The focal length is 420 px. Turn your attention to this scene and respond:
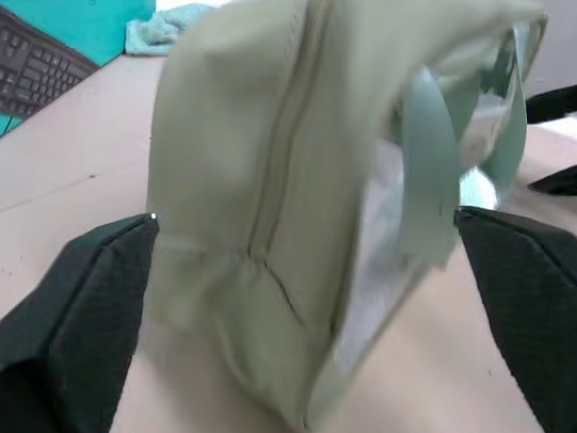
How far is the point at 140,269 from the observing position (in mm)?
88

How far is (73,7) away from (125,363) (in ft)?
1.431

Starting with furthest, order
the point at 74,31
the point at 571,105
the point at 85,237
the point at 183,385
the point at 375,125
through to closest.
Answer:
the point at 74,31, the point at 571,105, the point at 183,385, the point at 375,125, the point at 85,237

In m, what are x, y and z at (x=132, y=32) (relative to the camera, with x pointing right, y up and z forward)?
(-0.195, 0.231, 0.505)

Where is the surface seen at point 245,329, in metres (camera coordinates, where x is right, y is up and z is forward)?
(-0.016, -0.042, 0.159)

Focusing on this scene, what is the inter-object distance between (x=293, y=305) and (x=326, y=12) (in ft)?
0.298

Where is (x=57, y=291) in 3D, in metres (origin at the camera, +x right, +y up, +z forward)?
(-0.036, -0.012, 0.064)

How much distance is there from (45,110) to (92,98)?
4.8 centimetres

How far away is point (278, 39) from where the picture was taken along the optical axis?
0.352 feet

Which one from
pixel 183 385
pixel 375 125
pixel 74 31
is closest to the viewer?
pixel 375 125

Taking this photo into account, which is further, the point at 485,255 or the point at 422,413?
the point at 422,413

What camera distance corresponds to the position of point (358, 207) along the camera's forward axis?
0.112 meters

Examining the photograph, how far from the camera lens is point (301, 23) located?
4.19 inches

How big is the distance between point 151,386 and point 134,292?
12.2 cm

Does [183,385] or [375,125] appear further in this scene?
[183,385]

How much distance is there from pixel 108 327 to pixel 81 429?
16mm

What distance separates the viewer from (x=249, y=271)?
145 mm

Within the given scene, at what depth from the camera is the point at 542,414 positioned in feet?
0.243

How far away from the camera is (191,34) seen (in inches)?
4.71

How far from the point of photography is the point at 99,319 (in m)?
0.068

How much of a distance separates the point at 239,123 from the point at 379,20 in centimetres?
4.6

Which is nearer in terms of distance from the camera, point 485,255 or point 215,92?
point 485,255

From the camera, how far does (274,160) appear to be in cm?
12.0
